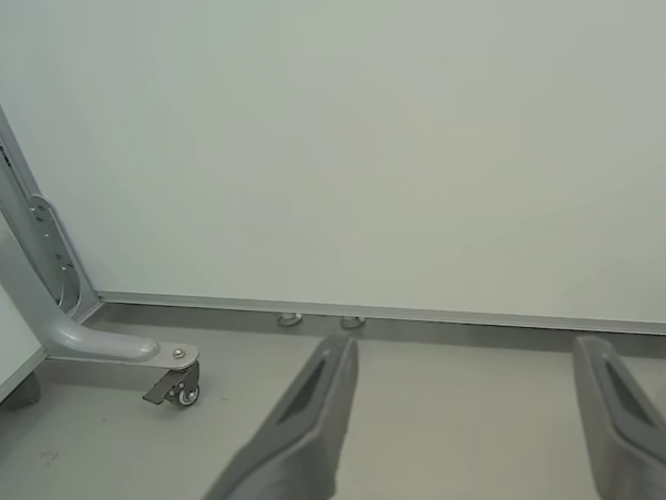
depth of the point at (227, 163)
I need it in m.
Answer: approx. 0.734 m
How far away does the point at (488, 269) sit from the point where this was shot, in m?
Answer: approx. 0.697 m
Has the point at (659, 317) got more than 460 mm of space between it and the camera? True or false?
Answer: true
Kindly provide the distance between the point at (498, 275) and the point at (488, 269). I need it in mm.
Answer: approx. 15 mm
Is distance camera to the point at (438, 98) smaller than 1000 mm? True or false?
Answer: true
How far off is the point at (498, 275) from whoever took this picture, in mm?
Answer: approx. 696 mm
